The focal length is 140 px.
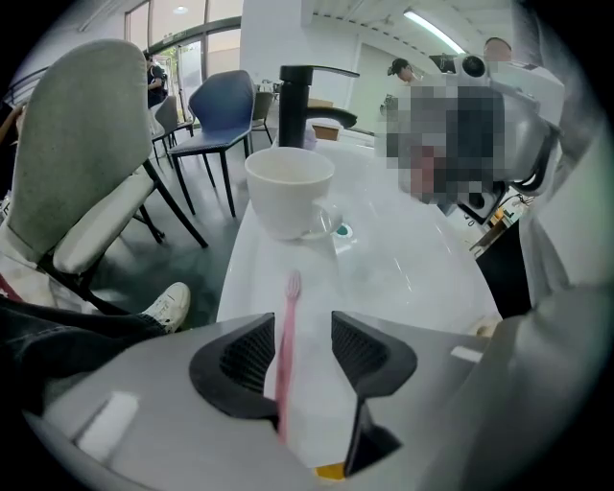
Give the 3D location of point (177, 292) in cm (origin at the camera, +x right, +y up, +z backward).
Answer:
(-42.8, -16.3, -38.2)

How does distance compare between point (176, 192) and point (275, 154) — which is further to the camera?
point (176, 192)

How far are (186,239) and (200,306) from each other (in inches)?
16.38

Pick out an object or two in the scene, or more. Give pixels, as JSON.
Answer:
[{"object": "pink toothbrush", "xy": [287, 344]}, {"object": "black tap", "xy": [297, 97]}, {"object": "white cup", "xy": [287, 187]}, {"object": "white sink", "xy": [412, 279]}]

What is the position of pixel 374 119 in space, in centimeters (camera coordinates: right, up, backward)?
(177.8, 319.4, -282.4)

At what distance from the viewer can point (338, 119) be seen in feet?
0.594

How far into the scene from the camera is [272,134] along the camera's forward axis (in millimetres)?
2378

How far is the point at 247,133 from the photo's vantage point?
0.711 metres

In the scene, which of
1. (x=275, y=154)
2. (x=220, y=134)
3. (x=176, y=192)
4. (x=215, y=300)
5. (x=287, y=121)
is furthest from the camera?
(x=176, y=192)

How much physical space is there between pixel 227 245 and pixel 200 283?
23.4 cm

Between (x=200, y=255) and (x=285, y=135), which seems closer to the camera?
(x=285, y=135)

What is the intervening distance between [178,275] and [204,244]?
20.6 cm

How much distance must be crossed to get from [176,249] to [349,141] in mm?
4051

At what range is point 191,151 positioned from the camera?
53.1cm

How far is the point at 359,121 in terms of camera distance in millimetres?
2938

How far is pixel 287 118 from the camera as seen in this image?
163 millimetres

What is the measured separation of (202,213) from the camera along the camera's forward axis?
0.827 meters

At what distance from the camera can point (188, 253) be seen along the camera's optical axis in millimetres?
641
